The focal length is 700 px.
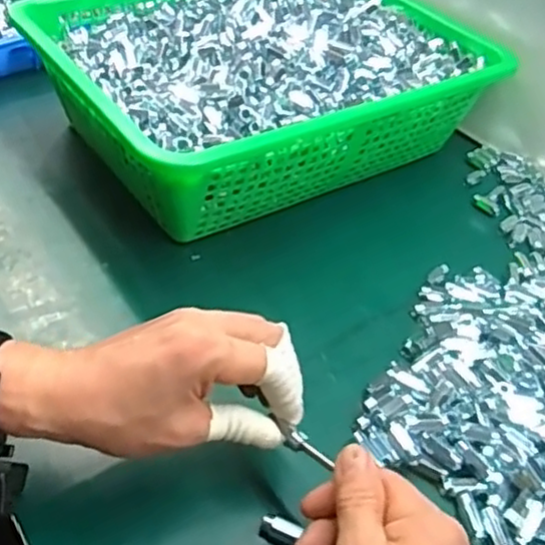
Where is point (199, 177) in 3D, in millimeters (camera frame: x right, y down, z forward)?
(-53, -69, 501)

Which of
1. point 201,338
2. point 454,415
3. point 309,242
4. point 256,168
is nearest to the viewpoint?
point 201,338

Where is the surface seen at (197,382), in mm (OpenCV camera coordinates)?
(-38, 56, 359)

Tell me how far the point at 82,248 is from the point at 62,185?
9.0cm

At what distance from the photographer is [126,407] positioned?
1.178 feet

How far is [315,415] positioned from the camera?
467 mm

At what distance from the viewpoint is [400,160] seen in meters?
0.669

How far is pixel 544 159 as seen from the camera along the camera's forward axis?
69.1 cm

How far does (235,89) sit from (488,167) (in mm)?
277

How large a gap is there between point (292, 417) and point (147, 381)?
0.090m

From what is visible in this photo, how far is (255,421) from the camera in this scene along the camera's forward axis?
0.394m

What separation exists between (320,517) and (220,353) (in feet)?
0.335

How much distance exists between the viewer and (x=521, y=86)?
2.276 feet

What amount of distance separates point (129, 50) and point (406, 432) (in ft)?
1.420

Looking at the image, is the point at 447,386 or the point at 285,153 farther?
the point at 285,153

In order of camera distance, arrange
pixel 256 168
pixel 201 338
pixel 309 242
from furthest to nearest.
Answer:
pixel 309 242 > pixel 256 168 > pixel 201 338

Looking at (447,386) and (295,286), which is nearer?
(447,386)

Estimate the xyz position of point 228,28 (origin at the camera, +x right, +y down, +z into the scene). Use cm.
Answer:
(-4.2, -23.3, 65.5)

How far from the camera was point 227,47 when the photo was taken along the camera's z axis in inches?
25.23

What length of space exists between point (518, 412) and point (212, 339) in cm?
23.2

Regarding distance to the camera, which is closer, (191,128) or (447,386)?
(447,386)

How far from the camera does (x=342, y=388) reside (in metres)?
0.489

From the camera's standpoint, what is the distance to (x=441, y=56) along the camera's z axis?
26.45 inches
